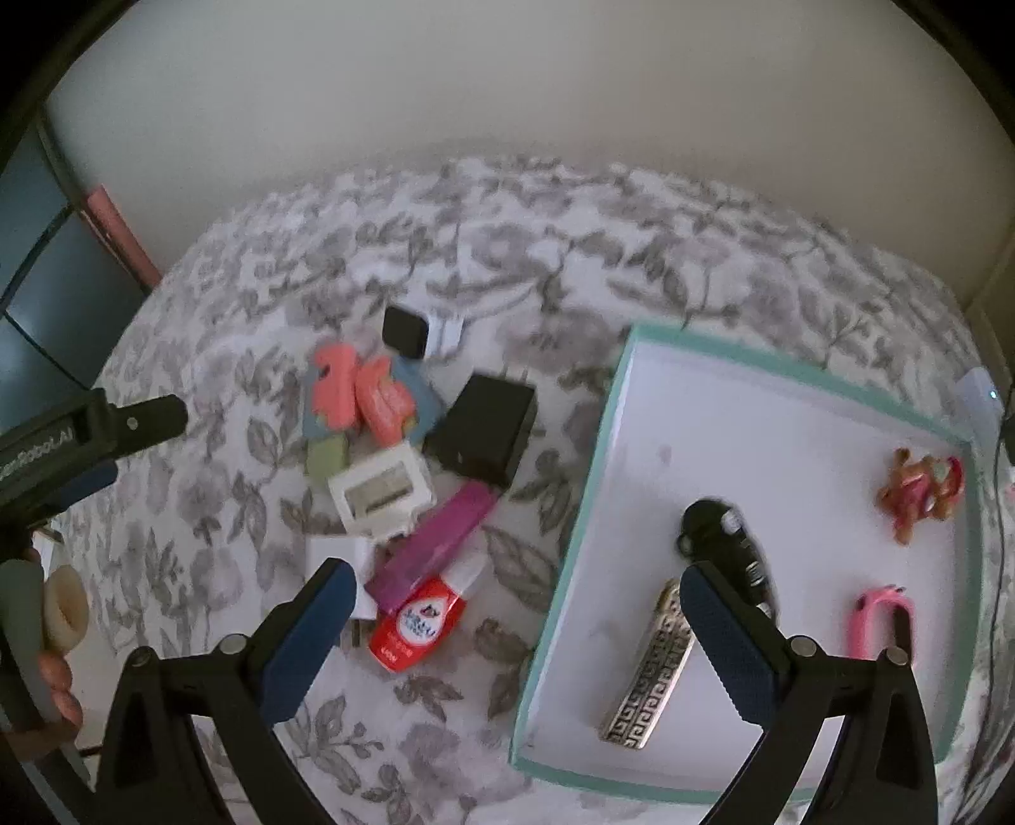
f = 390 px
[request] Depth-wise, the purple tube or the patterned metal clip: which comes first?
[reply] The patterned metal clip.
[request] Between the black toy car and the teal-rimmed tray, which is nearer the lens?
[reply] The black toy car.
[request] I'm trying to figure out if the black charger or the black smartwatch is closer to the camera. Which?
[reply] The black charger.
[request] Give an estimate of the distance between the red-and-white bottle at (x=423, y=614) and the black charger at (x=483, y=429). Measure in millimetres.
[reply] 94 mm.
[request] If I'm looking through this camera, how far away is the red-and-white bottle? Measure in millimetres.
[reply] 166 mm.
